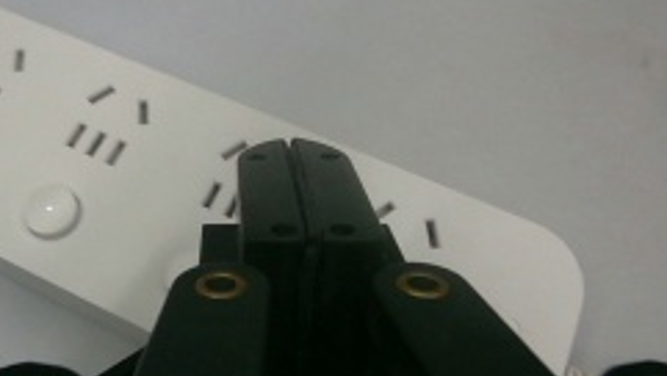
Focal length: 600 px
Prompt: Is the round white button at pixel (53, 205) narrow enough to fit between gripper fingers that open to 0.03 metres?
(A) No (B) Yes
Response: B

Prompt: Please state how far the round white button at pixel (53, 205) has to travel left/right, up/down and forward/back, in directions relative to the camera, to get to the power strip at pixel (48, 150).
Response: 0.004 metres to the left / 0.015 metres up / 0.007 metres forward

